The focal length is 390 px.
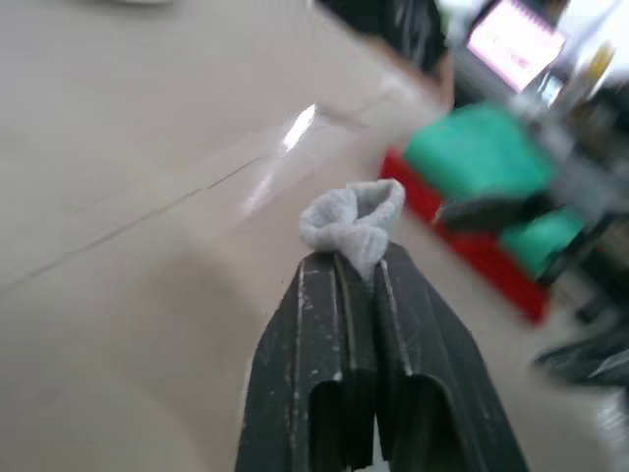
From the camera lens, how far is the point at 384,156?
40.2cm

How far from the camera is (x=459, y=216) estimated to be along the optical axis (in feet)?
0.64

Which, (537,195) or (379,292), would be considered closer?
(379,292)

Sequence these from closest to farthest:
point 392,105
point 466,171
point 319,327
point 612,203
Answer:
1. point 319,327
2. point 612,203
3. point 466,171
4. point 392,105

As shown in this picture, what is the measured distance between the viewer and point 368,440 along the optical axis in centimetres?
6.3

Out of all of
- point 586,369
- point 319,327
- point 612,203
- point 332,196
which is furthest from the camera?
point 612,203

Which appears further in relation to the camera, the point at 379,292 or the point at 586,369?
the point at 586,369

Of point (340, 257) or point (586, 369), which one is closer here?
point (340, 257)

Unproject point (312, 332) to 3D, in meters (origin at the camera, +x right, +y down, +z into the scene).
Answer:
(0.000, 0.016, 0.062)

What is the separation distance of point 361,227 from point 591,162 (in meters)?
0.16

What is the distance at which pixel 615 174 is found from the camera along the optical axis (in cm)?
17.7

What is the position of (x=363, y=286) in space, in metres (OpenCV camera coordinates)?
(0.009, 0.010, 0.071)

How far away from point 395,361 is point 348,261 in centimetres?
2.2

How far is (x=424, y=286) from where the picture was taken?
0.225 ft

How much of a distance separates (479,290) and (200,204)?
9.70 inches

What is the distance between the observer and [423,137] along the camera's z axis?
1.234ft

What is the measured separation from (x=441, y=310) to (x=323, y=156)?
29.4 centimetres

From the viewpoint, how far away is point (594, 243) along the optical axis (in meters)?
0.21

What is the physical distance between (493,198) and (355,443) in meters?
0.17

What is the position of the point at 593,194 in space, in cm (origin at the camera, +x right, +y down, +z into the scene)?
(13.5, -1.9, 18.4)

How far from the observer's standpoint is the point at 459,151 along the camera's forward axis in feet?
1.22

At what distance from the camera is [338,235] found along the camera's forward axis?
77 millimetres

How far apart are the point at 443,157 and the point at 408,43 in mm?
765
